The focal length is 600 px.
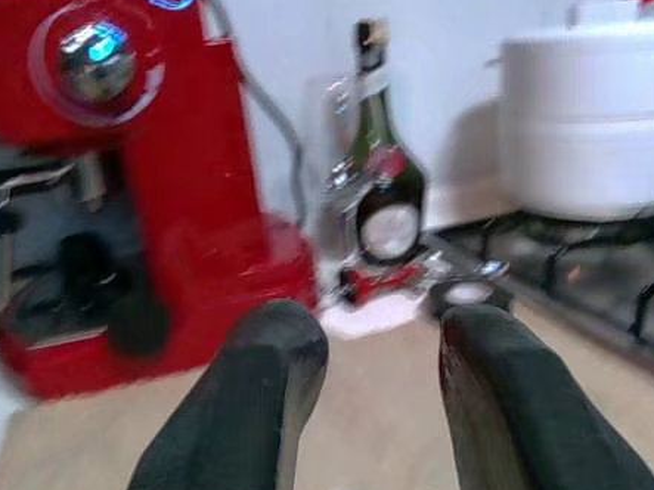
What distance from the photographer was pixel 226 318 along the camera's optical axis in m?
0.472

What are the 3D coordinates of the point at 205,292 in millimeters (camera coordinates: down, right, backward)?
(38, -93, -463)

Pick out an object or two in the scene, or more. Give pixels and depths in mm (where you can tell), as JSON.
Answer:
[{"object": "dark glass bottle", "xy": [375, 161]}, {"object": "white enamel pot", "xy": [608, 101], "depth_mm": 543}]

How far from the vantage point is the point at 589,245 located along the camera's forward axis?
1.990 ft

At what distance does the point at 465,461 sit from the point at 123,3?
397mm

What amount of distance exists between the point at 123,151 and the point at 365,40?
273 millimetres

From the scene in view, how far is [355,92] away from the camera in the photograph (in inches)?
24.06

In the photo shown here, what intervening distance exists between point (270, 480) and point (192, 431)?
11 millimetres

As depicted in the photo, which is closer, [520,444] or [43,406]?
[520,444]

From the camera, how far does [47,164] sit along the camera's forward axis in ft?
1.505

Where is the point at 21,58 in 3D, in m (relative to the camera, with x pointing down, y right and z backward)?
(-0.119, -0.195, -0.388)

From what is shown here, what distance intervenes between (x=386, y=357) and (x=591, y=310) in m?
0.171

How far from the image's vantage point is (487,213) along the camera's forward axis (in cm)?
73.9

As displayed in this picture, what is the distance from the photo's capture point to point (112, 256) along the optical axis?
0.578 m

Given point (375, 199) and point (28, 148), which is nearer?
point (28, 148)

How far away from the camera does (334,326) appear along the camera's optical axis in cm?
51.8

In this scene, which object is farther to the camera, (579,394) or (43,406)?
(43,406)

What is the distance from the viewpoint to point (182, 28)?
0.415m
